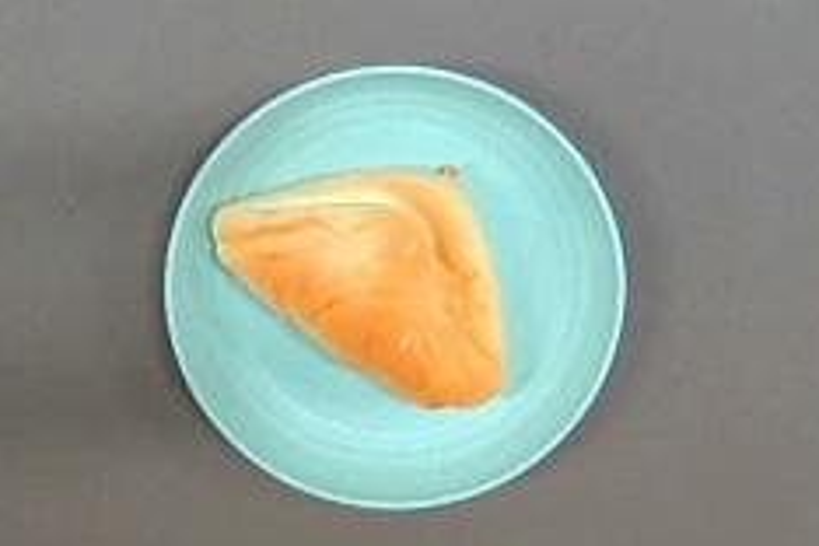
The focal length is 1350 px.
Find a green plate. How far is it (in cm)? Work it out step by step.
Location: (302, 414)
Edge pixels: (166, 288), (624, 288)
Size in the image = 624 - 166 = 458 px
Actual size ~ 20.1 cm
Depth = focal length * actual size / size in the image = 1350 * 20.1 / 458 = 59.2 cm
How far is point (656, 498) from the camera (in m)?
0.628
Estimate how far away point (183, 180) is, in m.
0.597
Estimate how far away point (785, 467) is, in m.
0.625
